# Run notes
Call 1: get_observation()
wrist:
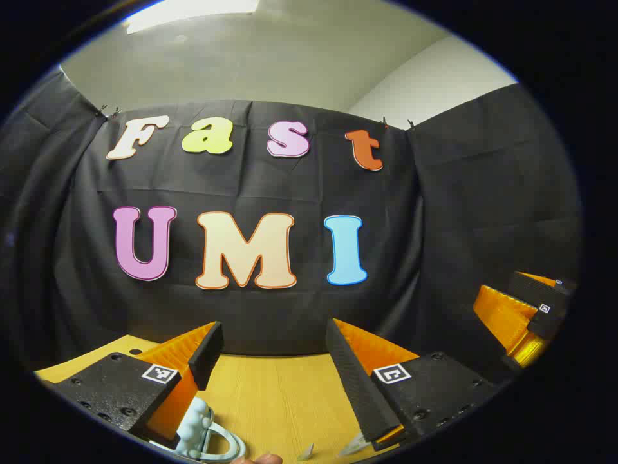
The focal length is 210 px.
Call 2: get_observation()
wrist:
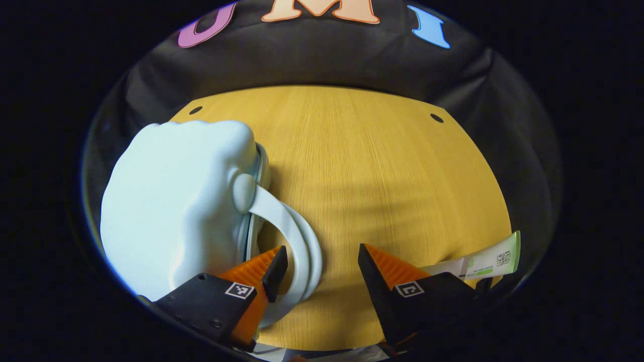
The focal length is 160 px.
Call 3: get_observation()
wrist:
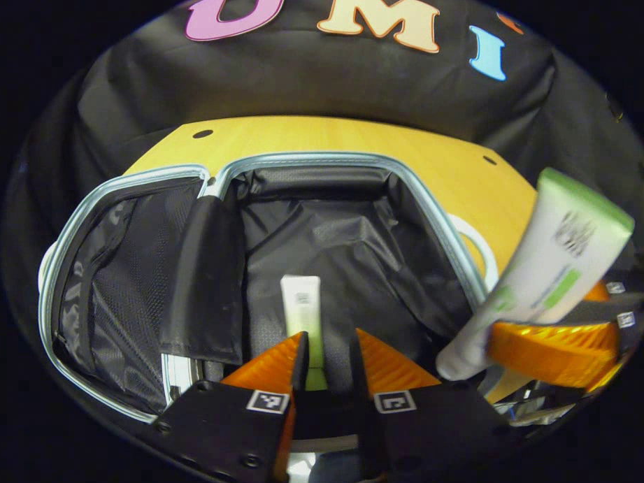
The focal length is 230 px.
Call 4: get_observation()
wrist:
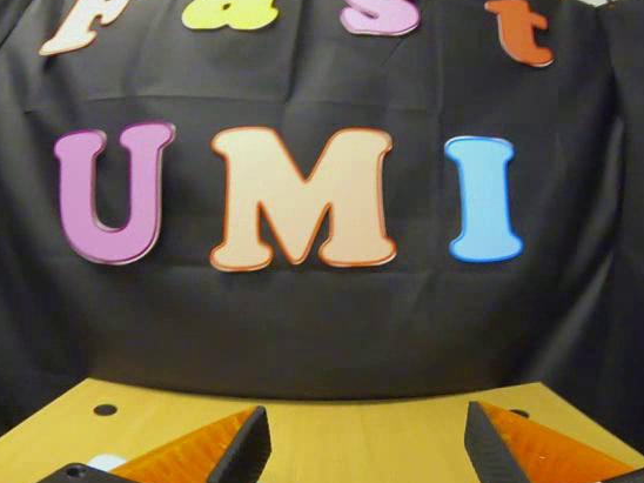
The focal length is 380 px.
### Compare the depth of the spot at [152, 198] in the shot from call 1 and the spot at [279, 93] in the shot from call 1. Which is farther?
The spot at [279, 93] in the shot from call 1.

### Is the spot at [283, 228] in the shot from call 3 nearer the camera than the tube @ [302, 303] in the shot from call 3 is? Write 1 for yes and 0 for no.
0

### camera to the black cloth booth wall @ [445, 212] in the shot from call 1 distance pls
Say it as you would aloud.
Seven hundred forty-two millimetres.

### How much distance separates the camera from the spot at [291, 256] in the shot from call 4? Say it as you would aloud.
Seven hundred five millimetres.

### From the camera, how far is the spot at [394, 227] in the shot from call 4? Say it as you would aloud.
Seven hundred eleven millimetres.

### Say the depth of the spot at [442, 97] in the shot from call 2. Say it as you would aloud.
Three hundred seventy-one millimetres.

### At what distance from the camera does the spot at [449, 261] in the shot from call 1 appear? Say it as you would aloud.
Six hundred eighty-seven millimetres.

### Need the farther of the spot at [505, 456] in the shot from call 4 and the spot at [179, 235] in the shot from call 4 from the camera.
The spot at [179, 235] in the shot from call 4.

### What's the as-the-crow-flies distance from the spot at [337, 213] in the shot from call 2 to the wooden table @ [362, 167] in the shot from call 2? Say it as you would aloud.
One hundred twenty-two millimetres.

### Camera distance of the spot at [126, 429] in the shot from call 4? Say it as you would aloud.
Five hundred fifty-four millimetres.

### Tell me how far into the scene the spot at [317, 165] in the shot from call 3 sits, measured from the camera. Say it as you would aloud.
Two hundred fifty-five millimetres.

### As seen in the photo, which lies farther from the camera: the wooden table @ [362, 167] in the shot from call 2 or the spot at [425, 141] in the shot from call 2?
The spot at [425, 141] in the shot from call 2.

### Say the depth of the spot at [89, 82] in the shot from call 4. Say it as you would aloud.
Six hundred seventy-four millimetres.

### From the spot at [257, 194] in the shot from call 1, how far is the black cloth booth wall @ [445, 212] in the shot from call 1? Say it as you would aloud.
Seven hundred sixty-two millimetres.

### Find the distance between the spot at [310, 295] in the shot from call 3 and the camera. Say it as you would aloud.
One hundred ninety-three millimetres.

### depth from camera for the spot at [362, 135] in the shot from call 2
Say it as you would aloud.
Three hundred sixty-five millimetres.

